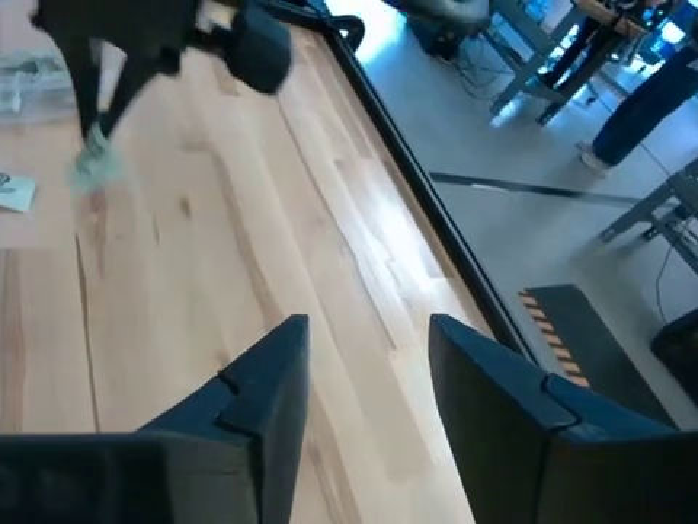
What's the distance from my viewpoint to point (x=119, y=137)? 16 inches
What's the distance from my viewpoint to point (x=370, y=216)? 20 inches
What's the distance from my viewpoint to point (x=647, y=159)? 162 inches
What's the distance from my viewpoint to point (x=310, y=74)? 24 inches
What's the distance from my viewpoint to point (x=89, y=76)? 10 inches
